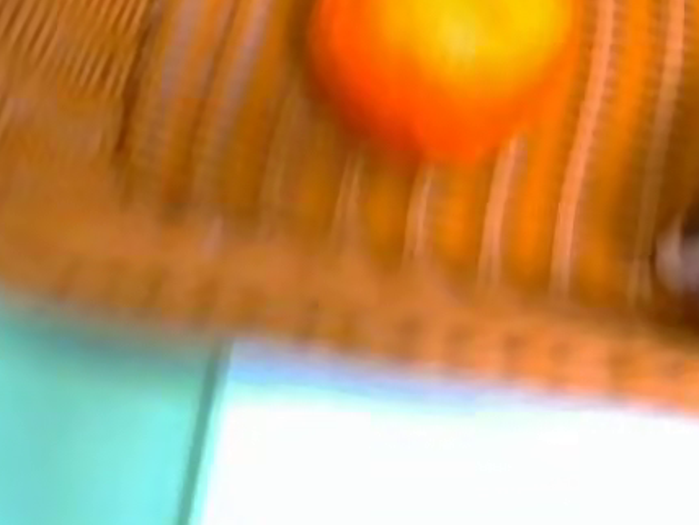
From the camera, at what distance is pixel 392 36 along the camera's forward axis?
295 millimetres

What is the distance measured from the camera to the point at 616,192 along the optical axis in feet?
1.13

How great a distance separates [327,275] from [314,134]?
0.08 m

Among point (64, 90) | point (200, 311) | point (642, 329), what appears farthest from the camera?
point (642, 329)

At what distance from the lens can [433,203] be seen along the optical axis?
13.41 inches

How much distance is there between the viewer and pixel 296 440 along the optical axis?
1.099 ft

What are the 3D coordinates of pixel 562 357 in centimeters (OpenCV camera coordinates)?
(4.9, 2.2, 25.3)

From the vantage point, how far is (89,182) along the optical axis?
0.31m

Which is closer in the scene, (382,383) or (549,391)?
(549,391)

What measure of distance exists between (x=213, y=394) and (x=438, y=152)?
103 mm

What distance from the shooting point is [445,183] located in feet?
1.12

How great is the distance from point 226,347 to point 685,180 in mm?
156

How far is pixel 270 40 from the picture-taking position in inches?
13.63

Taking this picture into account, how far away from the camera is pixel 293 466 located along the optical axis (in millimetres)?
333

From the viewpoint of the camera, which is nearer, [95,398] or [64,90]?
[64,90]

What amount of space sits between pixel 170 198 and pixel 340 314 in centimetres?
10.2

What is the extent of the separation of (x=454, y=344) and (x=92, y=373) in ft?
0.44

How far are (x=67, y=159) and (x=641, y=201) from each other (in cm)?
17.9

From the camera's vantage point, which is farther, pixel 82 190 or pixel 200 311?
pixel 82 190

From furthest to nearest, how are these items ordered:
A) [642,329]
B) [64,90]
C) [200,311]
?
[642,329], [64,90], [200,311]

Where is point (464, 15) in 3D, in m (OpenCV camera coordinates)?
(0.031, -0.067, 0.291)

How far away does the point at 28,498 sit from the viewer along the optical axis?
1.057 ft

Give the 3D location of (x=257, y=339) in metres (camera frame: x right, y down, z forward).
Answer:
(-0.022, 0.018, 0.249)
